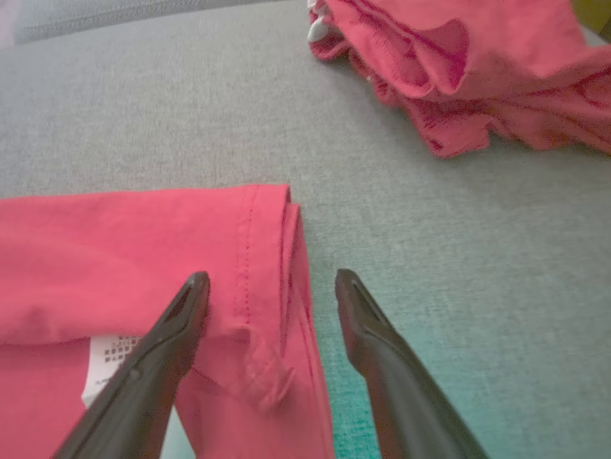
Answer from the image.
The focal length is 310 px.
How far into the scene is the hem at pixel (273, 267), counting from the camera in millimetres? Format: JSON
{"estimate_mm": 111}
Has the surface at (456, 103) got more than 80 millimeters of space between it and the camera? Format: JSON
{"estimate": true}
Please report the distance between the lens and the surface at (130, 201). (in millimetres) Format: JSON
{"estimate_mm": 131}
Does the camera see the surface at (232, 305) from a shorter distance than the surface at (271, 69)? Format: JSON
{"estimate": true}
